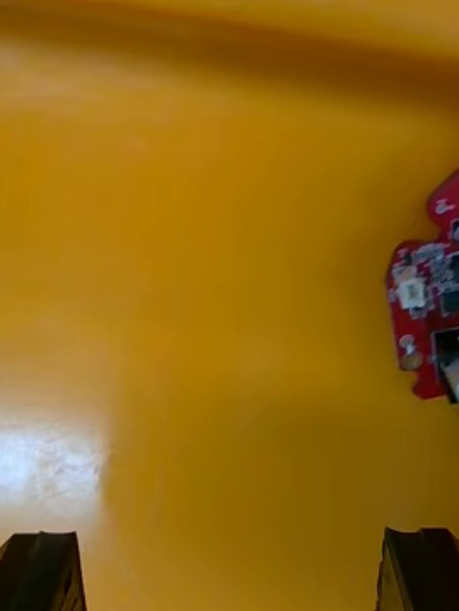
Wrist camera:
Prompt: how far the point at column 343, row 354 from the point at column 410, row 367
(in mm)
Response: 19 mm

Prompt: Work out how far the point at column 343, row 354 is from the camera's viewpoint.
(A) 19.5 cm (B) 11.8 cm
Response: (A) 19.5 cm

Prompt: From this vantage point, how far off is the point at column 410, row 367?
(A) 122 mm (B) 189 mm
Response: (B) 189 mm

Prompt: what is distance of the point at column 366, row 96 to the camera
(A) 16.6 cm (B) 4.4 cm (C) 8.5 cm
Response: (A) 16.6 cm

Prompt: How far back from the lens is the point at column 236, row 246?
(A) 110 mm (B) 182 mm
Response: (B) 182 mm

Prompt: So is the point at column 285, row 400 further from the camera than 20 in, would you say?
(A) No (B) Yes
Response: (A) No

